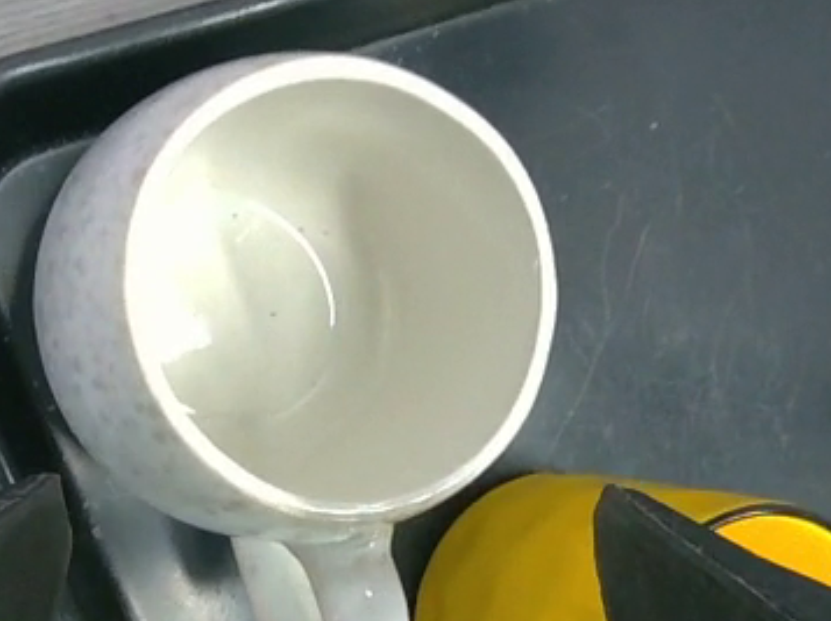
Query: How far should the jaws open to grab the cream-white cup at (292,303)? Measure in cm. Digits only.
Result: 9
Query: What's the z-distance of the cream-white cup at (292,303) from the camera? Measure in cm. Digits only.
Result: 23
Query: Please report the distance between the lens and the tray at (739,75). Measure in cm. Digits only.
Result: 29
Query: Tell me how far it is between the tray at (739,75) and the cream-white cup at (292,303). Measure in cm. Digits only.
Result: 17
